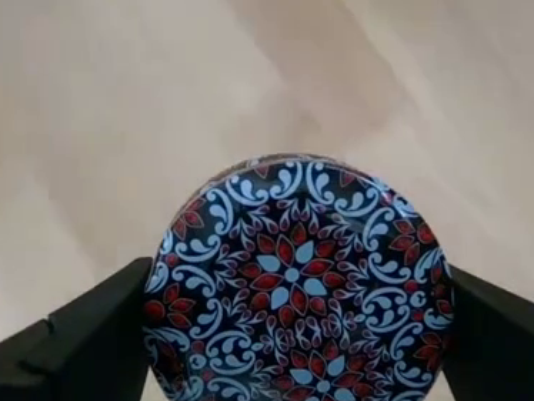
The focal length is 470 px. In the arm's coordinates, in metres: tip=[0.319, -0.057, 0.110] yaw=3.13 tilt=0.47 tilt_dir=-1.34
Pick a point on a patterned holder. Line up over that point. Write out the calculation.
Patterned holder: at (294, 304)
Spot straight below the gripper: (297, 282)
Gap right in the picture: about 0.000 m
Gap up in the picture: about -0.003 m
Picture right, in the arm's axes = (cos(yaw), sin(yaw)) = (cos(3.13), sin(3.13)) = (-1.000, 0.012)
Picture up, in the arm's axes = (-sin(yaw), cos(yaw)) = (-0.012, -1.000)
Move = gap right * picture right + gap up * picture up = 0.000 * (-1.000, 0.012) + (-0.003) * (-0.012, -1.000) = (0.000, 0.003) m
Goal = tip + move = (0.319, -0.057) + (0.000, 0.003) = (0.319, -0.054) m
Distance to move = sqrt(0.000^2 + 0.003^2) = 0.003 m
Already lined up (within 0.02 m)? 0.003 < 0.02, so yes
